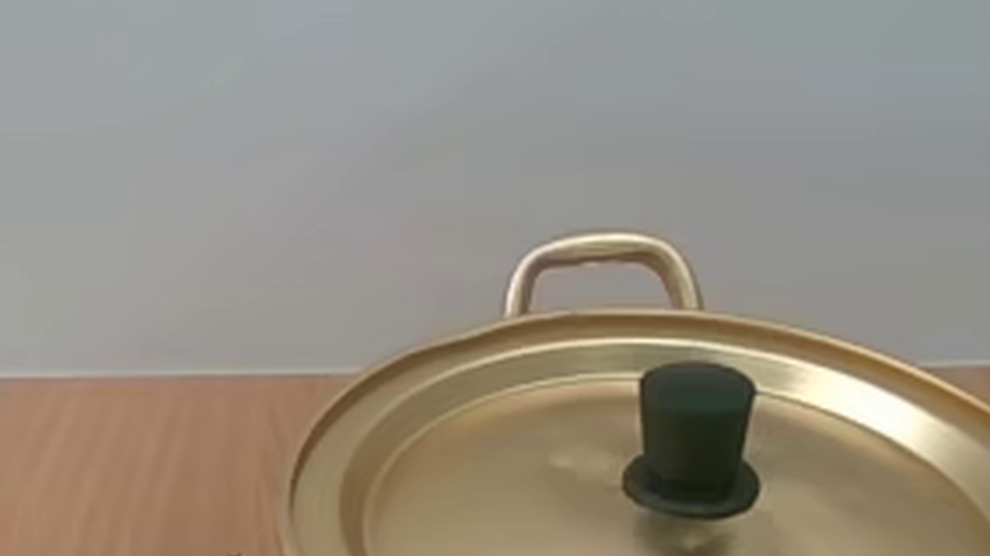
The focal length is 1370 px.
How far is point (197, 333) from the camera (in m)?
0.49
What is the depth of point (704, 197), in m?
0.46
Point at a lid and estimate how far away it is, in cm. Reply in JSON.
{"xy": [627, 540], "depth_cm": 27.1}
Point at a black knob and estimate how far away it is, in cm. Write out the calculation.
Position in the image: (690, 470)
Edges: (690, 361), (690, 515)
Size in pixels = 515 - 361 = 154 px
True size ≈ 3.1 cm
Distance = focal length · true size / size in pixels = 1370 · 3.1 / 154 = 27.6 cm
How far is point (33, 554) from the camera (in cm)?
40.3
